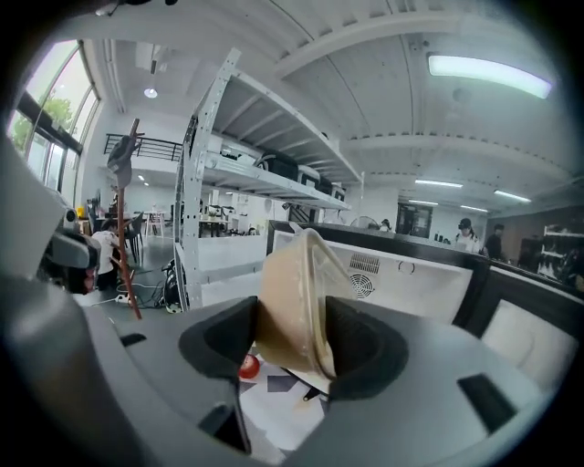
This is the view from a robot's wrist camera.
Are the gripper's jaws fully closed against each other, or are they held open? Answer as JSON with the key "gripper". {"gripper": "open"}
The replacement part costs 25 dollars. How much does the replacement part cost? The replacement part costs 25 dollars.
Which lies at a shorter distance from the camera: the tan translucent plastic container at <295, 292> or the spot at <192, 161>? the tan translucent plastic container at <295, 292>
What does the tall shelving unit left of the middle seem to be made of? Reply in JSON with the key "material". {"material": "metal"}
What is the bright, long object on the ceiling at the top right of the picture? A ceiling light
